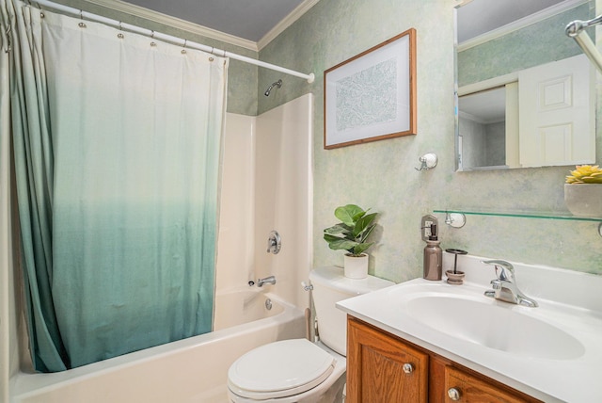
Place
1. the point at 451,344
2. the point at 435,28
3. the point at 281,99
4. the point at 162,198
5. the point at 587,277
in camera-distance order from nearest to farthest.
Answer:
the point at 451,344 < the point at 587,277 < the point at 435,28 < the point at 162,198 < the point at 281,99

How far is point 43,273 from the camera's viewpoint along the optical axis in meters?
1.27

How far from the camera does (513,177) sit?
0.99 meters

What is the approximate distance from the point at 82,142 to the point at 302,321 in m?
1.50

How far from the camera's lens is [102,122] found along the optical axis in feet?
4.41

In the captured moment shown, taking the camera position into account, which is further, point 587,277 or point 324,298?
point 324,298

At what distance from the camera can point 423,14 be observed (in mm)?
1259

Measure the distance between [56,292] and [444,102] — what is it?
1819mm

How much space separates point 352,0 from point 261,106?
1144 mm

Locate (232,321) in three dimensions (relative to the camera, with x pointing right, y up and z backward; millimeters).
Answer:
(-526, -925, -2266)

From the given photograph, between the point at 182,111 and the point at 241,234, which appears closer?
the point at 182,111

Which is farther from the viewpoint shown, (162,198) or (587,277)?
(162,198)

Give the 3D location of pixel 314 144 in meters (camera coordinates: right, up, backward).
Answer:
(0.09, 0.37, -1.89)

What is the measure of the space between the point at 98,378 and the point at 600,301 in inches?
71.0

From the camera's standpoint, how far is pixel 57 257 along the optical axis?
1266 mm

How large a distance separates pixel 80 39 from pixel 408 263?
5.75 feet

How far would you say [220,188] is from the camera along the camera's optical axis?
64.6 inches

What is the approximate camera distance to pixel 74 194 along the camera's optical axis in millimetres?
1288

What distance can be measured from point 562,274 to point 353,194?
0.92 meters

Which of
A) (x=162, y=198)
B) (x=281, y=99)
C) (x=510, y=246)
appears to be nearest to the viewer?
(x=510, y=246)

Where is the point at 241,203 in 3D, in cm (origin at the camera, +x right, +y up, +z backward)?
(-51, -2, -252)

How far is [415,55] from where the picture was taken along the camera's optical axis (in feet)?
4.21

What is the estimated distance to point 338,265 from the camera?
1681mm
